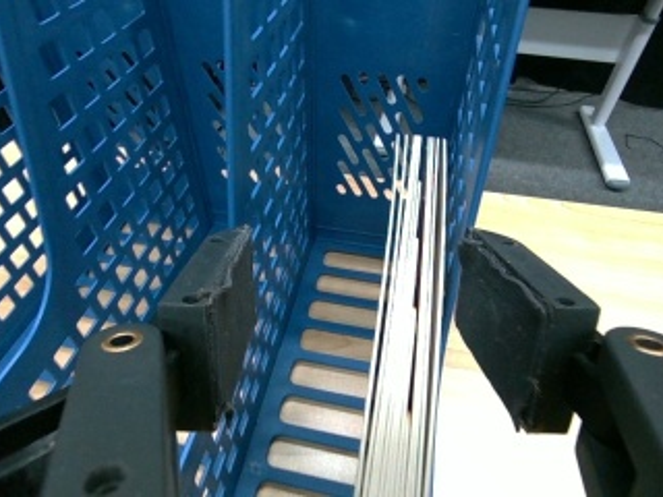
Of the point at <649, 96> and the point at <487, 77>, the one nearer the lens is the point at <487, 77>.
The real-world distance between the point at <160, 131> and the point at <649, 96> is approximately 197 centimetres.
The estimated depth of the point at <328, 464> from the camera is 23 centimetres.
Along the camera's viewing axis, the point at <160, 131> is 26 centimetres out.
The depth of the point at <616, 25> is 147 centimetres.
